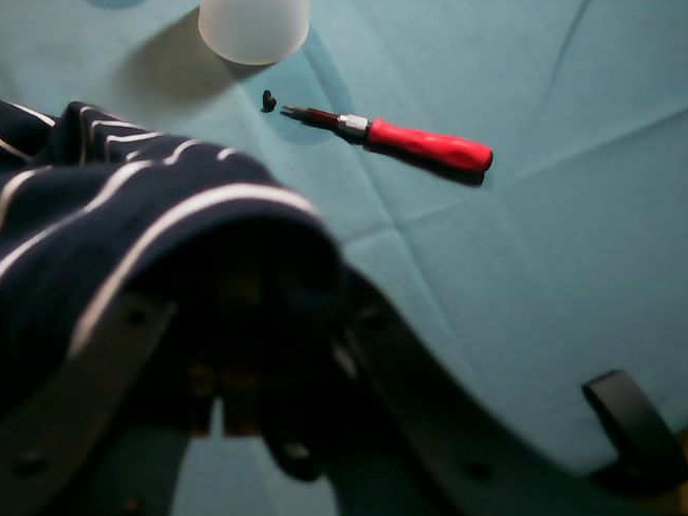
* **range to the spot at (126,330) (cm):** 8
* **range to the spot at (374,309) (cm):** 9
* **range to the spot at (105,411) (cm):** 6
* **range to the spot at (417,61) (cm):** 44
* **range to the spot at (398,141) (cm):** 39
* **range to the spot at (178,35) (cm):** 41
